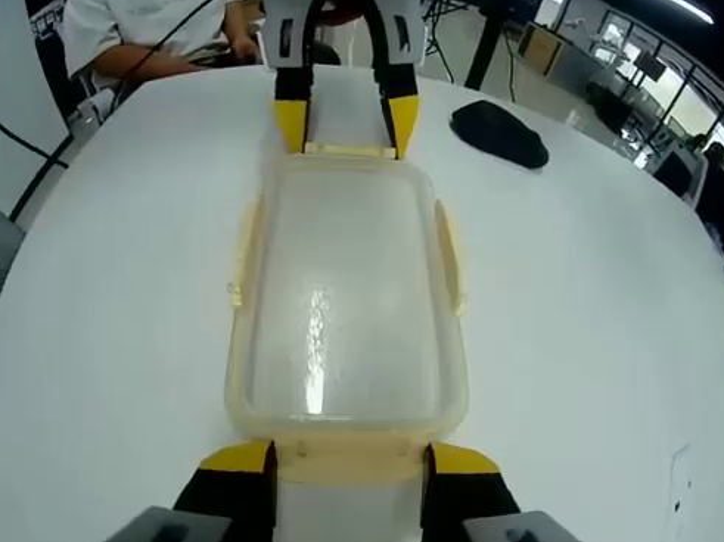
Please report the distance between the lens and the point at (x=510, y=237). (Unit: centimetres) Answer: 20.2 centimetres
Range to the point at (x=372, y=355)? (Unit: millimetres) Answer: 134 millimetres
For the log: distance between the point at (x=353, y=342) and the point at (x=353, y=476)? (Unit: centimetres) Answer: 5.9 centimetres
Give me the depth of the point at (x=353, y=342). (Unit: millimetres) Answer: 135 millimetres
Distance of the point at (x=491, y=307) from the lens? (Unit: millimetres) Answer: 169 millimetres
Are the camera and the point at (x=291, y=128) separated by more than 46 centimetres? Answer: no
